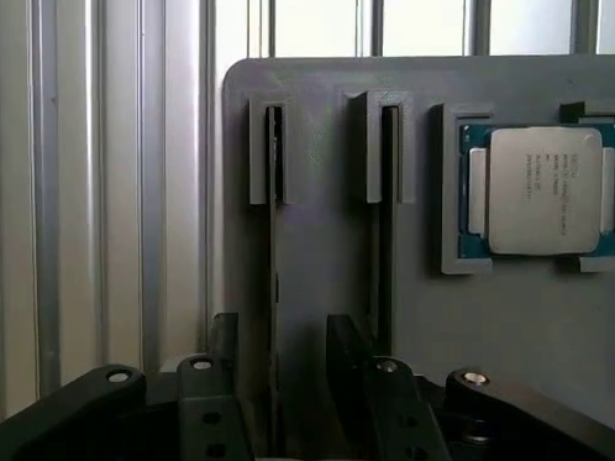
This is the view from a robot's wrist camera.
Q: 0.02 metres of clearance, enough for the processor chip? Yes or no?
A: No
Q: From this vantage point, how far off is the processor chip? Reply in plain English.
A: From the viewpoint of this photo, the processor chip is 0.159 metres away.
